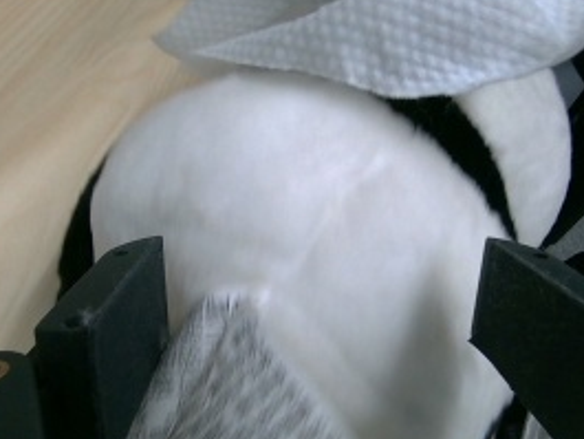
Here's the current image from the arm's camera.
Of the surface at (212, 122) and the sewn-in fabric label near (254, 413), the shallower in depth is the sewn-in fabric label near (254, 413).
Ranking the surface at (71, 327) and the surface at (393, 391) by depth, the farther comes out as the surface at (393, 391).
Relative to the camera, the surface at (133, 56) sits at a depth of 28.0 centimeters.
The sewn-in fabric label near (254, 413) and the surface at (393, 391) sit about 3.9 centimeters from each other.
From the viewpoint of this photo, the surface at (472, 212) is 14.3 centimeters away.
